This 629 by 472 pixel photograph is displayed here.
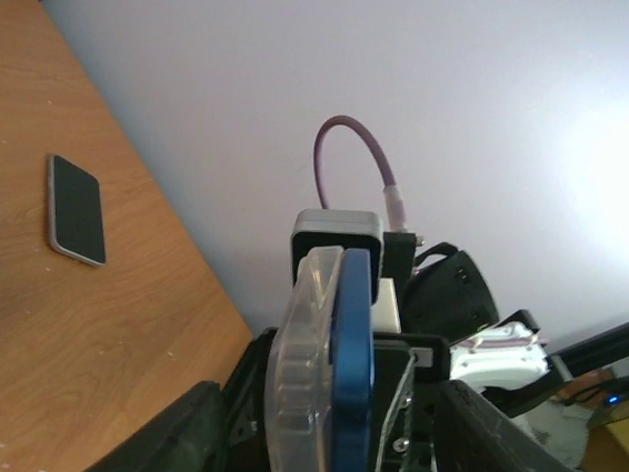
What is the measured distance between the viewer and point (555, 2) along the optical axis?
25.67 inches

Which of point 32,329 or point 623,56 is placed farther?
point 623,56

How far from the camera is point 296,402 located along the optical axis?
8.6 cm

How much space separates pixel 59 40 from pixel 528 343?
806 mm

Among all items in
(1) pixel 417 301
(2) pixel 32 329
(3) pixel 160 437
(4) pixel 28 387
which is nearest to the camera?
(3) pixel 160 437

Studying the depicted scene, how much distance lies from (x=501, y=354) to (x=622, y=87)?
0.510 m

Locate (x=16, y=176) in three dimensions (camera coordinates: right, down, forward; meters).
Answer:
(-0.328, -0.066, 0.482)

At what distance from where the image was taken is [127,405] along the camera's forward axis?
18.06 inches

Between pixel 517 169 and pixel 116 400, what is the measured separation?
0.663 metres

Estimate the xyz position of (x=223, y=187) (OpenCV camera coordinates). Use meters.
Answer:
(-0.160, -0.086, 0.779)

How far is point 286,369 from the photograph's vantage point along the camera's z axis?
88mm

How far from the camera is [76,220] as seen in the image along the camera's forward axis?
1.707ft

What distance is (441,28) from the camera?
682mm

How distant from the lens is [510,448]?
6.1cm

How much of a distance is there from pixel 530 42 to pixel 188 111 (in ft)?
1.860

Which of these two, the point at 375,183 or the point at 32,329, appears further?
the point at 375,183

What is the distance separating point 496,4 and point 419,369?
651mm

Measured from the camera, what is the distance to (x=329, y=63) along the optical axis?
2.351ft

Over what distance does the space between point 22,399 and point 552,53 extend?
31.63 inches

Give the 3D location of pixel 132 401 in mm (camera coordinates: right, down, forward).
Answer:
(-197, 180, 469)

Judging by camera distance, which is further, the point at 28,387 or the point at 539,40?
the point at 539,40

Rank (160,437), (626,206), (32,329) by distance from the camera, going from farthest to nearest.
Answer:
(626,206), (32,329), (160,437)

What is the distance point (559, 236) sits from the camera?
0.723 metres
